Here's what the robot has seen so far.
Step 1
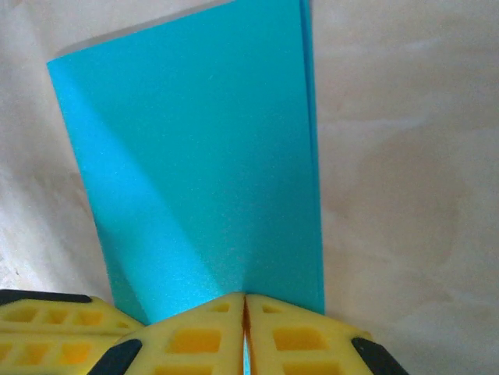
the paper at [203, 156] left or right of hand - Left
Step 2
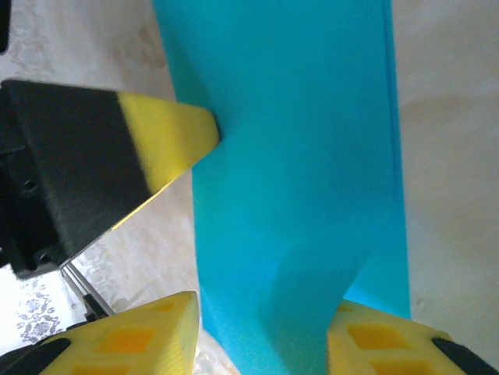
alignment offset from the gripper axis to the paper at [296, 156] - Right: 1.5 cm, up: 3.8 cm
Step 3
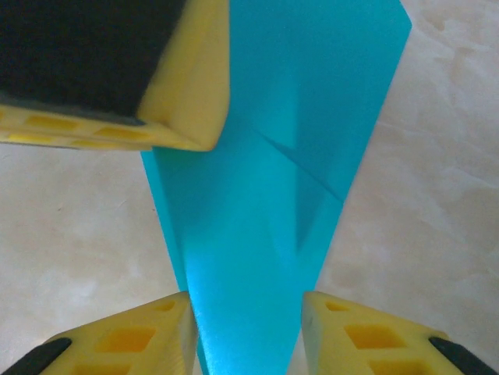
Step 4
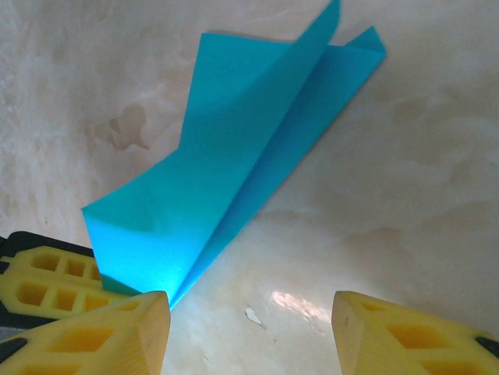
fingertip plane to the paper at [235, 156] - 4.5 cm
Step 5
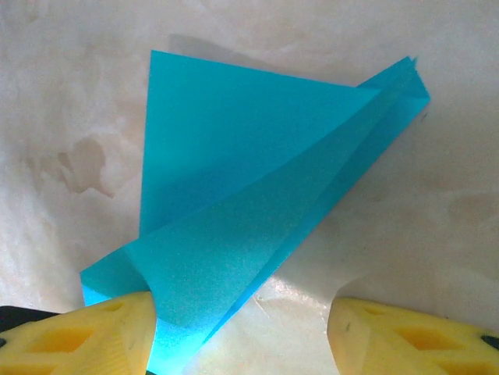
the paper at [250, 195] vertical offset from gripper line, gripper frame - Up: 3.6 cm
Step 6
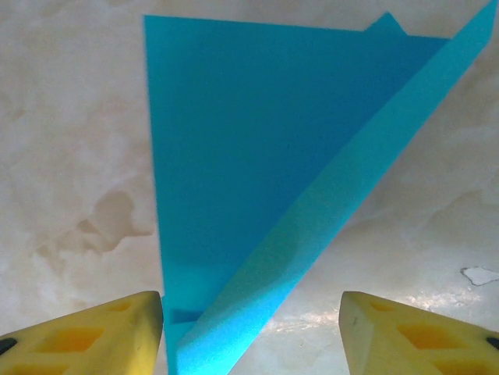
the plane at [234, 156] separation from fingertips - 5.5 cm
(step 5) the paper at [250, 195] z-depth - 8.0 cm
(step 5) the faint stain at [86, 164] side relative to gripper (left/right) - Left
